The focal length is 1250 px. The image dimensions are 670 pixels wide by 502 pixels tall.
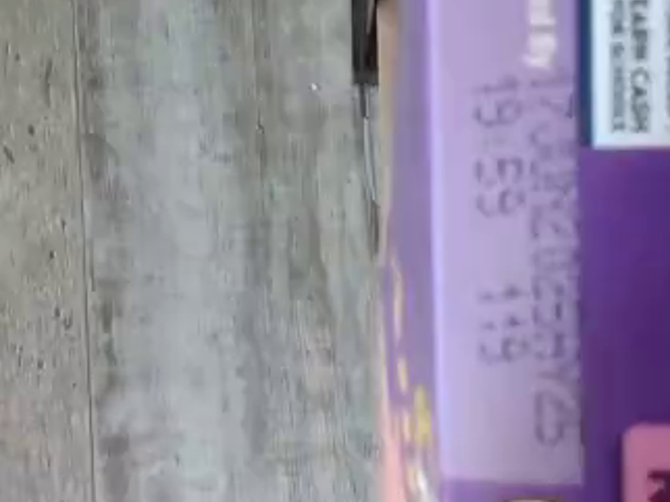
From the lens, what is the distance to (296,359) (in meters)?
0.38

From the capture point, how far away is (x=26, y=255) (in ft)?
1.25

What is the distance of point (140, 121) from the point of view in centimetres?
38.2

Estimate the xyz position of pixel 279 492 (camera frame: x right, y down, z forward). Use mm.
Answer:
(-17, 73, 378)

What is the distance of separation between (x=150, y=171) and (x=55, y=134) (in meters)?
0.03

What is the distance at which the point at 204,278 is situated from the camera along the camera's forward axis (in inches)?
14.98

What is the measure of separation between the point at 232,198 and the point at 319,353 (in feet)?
0.18

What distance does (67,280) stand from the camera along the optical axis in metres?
0.38

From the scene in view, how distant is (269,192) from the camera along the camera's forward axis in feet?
1.25

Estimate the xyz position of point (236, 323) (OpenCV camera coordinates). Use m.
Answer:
(-0.030, 0.022, 0.380)

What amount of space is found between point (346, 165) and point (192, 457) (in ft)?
0.33

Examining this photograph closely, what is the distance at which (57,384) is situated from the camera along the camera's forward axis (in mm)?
379

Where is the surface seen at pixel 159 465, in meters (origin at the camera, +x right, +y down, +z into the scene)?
(-0.053, 0.065, 0.378)

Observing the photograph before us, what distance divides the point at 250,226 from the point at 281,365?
4.3cm

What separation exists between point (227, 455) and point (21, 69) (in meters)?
0.13

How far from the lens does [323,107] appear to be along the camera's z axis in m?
0.38

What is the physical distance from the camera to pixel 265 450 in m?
0.38
